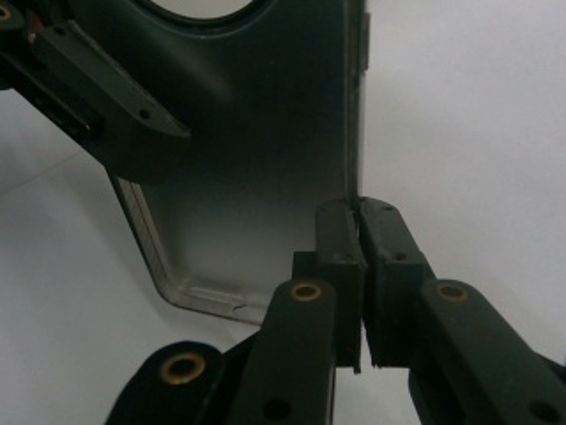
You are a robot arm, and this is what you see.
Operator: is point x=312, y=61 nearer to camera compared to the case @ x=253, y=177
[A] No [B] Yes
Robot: B
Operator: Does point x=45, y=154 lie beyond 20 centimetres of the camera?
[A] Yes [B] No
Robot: A
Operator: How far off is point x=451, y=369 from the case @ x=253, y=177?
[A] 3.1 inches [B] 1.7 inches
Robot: A
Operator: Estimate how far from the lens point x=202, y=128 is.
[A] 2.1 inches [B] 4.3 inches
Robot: B
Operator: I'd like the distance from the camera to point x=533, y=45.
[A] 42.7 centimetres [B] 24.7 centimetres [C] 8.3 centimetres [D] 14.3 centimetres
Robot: B
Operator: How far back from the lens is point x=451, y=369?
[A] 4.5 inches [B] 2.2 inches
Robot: B
